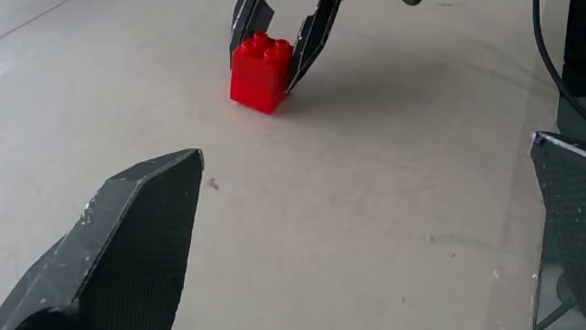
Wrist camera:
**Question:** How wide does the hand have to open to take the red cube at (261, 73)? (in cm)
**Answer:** 3.4

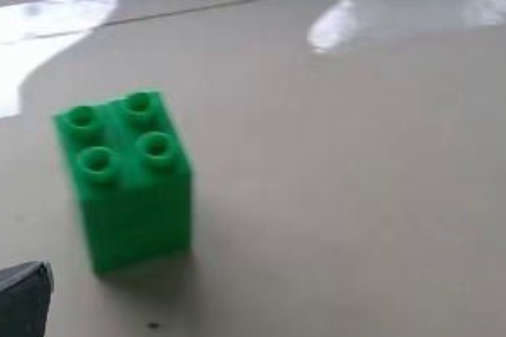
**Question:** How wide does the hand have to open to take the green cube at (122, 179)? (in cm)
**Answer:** 2.6

